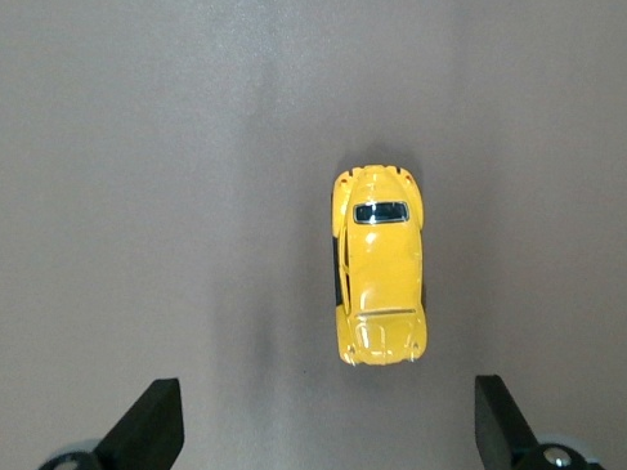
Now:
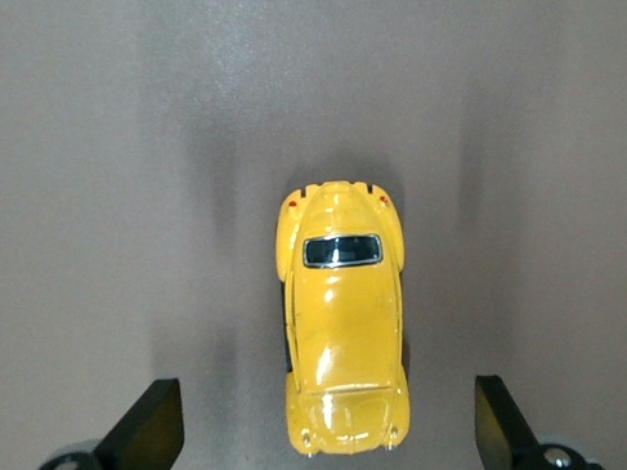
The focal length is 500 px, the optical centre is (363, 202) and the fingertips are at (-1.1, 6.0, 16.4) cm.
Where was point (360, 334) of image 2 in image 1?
[392, 271]
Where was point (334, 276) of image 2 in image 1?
[374, 229]
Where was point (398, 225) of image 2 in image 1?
[419, 197]
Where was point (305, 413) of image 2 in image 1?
[352, 331]
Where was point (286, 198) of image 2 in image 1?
[338, 177]
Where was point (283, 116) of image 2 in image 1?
[334, 116]
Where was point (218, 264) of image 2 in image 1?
[286, 224]
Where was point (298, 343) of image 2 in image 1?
[349, 277]
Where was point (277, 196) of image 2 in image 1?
[331, 174]
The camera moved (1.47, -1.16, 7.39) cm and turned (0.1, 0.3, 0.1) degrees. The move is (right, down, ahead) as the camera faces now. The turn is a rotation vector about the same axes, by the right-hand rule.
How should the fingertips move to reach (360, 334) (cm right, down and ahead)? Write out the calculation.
In image 1: (392, 271)
Lens distortion: small
Corrected for the turn = (392, 271) rotated by (-0.1, -0.3, -0.1) degrees = (390, 272)
Parallax in y = 272 - 334 = -62 px
Pixels from centre = 272 - 202 = 70 px
Depth = (focal length * move down - pixels from centre * move ahead) / parallax = (500 * (-1.16) - 70 * 7.39) / (-62) = (-580 - 517.3) / (-62) = -1097.3 / (-62) = 17.7 cm
Right of the camera = (x - centre x) * depth / focal length = (360 - 363) * 17.7 / 500 = -0.1 cm
Down from the camera = (y - centre y) * depth / focal length = (334 - 202) * 17.7 / 500 = 4.7 cm
From the fingertips = (right, down, depth) - fingertips = (-0.1, 4.7, 17.7) - (-1.1, 6.0, 16.4) = (1.0, -1.3, 1.3) cm
Between the fingers? maybe
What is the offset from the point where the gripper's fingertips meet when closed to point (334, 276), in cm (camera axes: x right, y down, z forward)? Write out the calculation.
In image 1: (374, 229)
Lens distortion: small
Corrected for the turn = (374, 229) rotated by (-0.1, -0.3, -0.1) degrees = (371, 230)
Parallax in y = 230 - 276 = -46 px
Pixels from centre = 230 - 202 = 28 px
Depth = (focal length * move down - pixels from centre * move ahead) / parallax = (500 * (-1.16) - 28 * 7.39) / (-46) = (-580 - 206.92) / (-46) = -786.92 / (-46) = 17.1 cm
Right of the camera = (x - centre x) * depth / focal length = (334 - 363) * 17.1 / 500 = -1.0 cm
Down from the camera = (y - centre y) * depth / focal length = (276 - 202) * 17.1 / 500 = 2.5 cm
From the fingertips = (right, down, depth) - fingertips = (-1.0, 2.5, 17.1) - (-1.1, 6.0, 16.4) = (0.1, -3.5, 0.7) cm
Between the fingers? no
